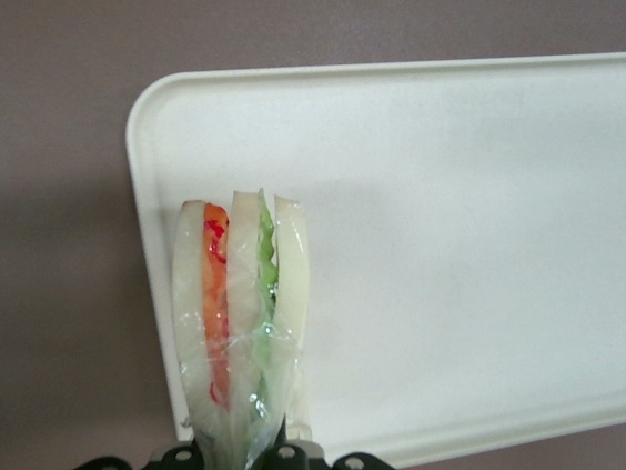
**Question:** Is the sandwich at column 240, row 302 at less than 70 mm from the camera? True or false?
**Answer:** False.

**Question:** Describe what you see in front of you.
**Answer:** A sandwich in clear plastic wrap is at my black gripper, over the left part of a pale, round-cornered tray. It has white bread with red-orange and green fillings. The rest of the tray in view is empty, and it sits on a plain brownish surface.

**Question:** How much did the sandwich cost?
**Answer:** I can't tell from the photo.

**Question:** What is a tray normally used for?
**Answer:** Carrying or serving items.

